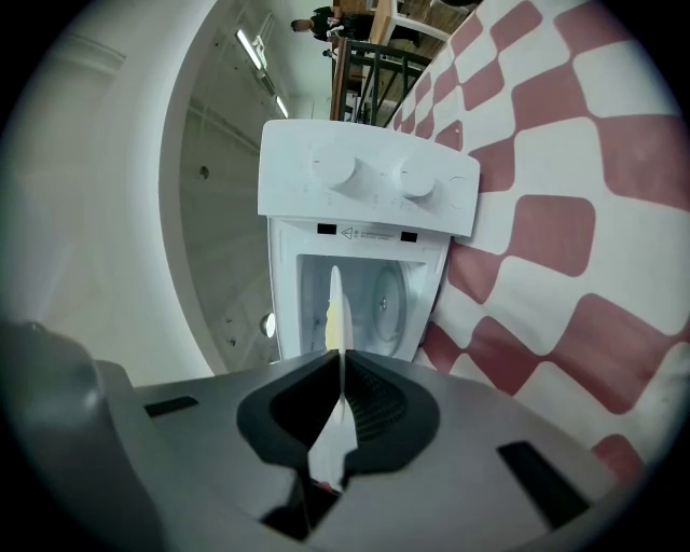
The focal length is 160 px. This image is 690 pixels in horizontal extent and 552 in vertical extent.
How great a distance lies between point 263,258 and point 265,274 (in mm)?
585

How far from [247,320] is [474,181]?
5.313 metres

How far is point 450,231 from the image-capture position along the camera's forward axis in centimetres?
16.6

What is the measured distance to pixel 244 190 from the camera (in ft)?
12.223

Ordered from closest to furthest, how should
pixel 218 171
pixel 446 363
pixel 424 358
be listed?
pixel 446 363 < pixel 424 358 < pixel 218 171

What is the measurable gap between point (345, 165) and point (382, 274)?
313mm

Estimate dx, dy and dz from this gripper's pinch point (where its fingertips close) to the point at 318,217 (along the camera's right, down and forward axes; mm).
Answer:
(-20, -107, 47)

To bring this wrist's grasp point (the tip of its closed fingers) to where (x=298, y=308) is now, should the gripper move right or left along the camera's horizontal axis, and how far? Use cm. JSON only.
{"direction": "left", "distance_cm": 6.1}

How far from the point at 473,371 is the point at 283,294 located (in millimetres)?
268

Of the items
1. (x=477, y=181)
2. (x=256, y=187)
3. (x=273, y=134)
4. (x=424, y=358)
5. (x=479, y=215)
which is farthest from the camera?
(x=256, y=187)

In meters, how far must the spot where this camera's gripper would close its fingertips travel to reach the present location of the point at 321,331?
0.400

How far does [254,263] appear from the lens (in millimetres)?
4721

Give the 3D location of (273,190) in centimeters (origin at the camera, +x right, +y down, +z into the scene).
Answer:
(-7.0, -7.9, 13.9)

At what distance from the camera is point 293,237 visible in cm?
18.8

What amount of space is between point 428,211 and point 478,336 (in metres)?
0.162

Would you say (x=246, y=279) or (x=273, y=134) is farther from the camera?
(x=246, y=279)

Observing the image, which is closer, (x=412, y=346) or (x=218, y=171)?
(x=412, y=346)

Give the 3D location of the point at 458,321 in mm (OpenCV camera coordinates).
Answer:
(160, 70, 200)

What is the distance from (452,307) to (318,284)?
353mm

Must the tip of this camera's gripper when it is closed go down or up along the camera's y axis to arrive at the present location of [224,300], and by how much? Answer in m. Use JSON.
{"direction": "down", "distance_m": 0.612}

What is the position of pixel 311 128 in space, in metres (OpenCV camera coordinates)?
(-0.033, -0.135, 0.122)

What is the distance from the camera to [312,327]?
465 mm

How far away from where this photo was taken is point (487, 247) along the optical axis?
0.158 metres

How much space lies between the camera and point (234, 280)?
3.735 meters

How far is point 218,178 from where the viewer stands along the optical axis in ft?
8.727

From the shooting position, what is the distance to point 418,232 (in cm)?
19.7

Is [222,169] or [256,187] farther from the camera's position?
[256,187]
